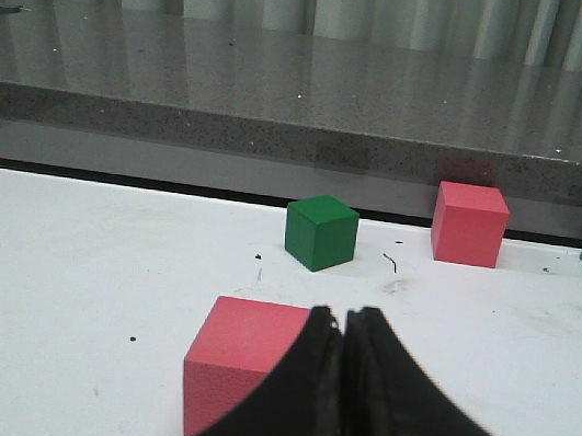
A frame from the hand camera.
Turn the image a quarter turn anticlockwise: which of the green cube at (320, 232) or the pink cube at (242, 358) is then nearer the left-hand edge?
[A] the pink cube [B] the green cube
[B] the green cube
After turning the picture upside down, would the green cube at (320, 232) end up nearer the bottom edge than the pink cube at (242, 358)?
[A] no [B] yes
[B] yes
